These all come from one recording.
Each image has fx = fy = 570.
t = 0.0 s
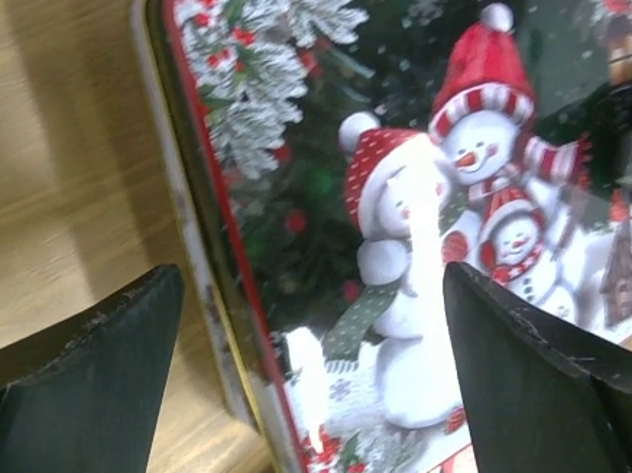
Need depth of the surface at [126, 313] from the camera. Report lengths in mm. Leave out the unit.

109

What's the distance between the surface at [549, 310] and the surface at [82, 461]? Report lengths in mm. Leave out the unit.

165

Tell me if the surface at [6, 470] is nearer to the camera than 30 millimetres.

No

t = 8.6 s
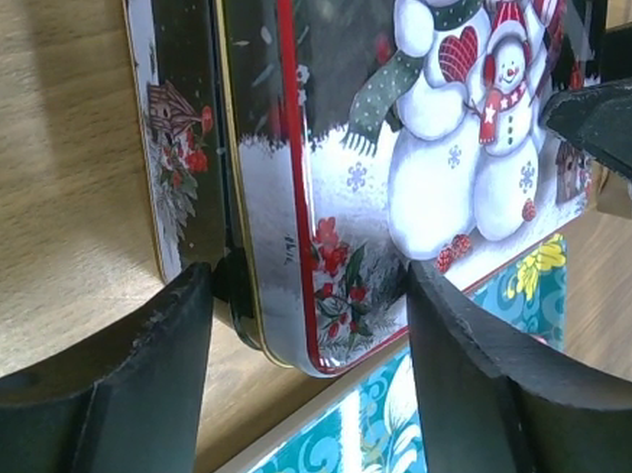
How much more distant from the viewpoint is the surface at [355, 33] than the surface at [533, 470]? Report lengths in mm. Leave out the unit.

58

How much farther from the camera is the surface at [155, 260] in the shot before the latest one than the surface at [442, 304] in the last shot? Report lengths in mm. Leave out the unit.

77

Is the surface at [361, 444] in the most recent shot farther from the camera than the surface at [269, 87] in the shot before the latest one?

Yes

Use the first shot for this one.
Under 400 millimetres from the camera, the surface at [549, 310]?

Yes

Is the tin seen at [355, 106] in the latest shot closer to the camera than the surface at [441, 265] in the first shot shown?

Yes

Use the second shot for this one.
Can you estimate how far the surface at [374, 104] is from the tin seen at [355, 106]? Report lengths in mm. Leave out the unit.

7

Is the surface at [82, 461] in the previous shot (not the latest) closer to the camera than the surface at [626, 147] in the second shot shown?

Yes

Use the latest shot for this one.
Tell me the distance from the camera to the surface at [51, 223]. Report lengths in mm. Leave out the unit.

153

